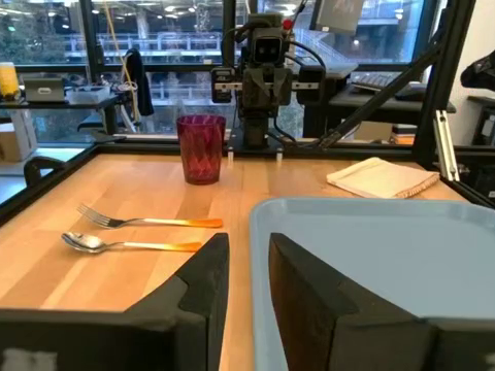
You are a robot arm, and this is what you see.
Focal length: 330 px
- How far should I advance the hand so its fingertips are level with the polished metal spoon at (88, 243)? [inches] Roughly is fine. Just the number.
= 11
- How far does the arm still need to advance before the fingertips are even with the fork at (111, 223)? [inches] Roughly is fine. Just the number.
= 13
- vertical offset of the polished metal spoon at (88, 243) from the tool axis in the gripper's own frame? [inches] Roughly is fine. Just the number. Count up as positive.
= -6
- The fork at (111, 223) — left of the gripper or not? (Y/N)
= Y.
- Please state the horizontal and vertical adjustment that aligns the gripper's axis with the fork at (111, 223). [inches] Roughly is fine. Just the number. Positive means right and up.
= [-6, -6]
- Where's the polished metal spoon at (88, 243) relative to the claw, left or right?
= left
